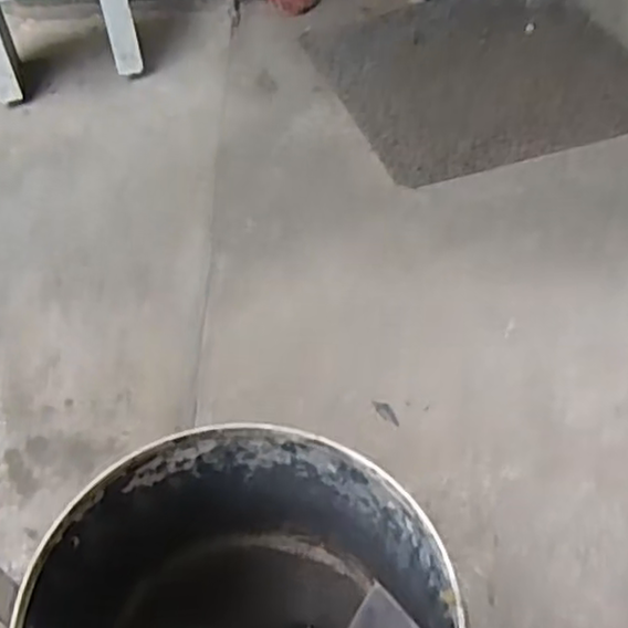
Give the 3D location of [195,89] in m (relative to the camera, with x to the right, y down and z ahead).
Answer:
(-0.222, -0.413, 1.427)

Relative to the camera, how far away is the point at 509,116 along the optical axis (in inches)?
54.51

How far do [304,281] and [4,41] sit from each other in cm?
76.9

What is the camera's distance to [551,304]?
44.61 inches

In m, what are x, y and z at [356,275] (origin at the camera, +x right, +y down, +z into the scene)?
(0.061, -0.056, 1.176)

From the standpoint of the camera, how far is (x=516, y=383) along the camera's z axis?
104.8cm

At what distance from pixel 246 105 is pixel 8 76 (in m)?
0.443

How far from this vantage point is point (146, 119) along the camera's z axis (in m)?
1.392

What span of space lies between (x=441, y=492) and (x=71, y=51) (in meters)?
1.144

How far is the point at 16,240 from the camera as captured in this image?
120.0 centimetres

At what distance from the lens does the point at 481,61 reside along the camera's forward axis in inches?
57.65

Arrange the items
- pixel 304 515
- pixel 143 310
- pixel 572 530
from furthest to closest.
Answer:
pixel 143 310 → pixel 572 530 → pixel 304 515

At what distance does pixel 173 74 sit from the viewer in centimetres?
146.0

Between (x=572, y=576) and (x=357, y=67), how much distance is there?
0.975 meters

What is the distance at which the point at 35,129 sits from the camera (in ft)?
4.523

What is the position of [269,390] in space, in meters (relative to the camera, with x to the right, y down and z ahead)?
(-0.062, 0.105, 1.038)

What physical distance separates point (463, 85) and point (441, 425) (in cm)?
69.2

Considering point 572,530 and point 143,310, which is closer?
point 572,530

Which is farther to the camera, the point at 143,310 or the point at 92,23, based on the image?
the point at 92,23

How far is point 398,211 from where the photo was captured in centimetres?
125.1

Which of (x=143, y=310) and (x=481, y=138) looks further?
(x=481, y=138)

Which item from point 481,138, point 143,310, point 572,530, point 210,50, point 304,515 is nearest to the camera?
point 304,515

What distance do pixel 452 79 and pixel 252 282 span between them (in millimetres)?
571
